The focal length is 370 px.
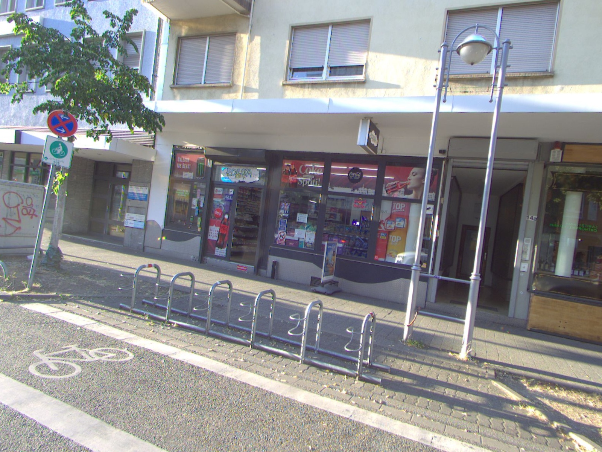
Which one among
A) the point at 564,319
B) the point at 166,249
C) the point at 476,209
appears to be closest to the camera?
the point at 564,319

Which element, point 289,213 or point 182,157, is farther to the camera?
point 182,157

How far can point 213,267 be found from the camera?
34.4ft

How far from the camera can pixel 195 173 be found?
36.7ft

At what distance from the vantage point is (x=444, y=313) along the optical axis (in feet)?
25.6

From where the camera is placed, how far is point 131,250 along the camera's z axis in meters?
12.1

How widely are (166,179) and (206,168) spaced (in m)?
1.49

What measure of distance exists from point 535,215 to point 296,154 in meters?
5.63

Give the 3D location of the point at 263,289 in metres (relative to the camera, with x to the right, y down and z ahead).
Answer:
(-0.82, 1.36, 8.26)

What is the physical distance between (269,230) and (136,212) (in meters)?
4.88

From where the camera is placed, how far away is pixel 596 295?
6.62m

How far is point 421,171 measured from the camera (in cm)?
827

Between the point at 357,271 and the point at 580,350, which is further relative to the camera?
the point at 357,271

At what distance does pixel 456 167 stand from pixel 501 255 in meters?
5.91

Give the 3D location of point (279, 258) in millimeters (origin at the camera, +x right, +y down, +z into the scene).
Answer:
(-551, 811, 9793)

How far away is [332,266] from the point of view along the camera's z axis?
8852mm

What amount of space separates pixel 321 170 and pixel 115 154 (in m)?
6.23

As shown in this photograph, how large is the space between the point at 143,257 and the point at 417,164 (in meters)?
8.05

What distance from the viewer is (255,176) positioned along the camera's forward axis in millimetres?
10271

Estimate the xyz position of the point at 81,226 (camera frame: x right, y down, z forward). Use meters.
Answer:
(-8.10, 0.05, 14.27)

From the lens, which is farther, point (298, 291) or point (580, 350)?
point (298, 291)

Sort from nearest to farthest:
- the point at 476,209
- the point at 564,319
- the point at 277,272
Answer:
the point at 564,319, the point at 277,272, the point at 476,209

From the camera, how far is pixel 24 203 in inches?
355
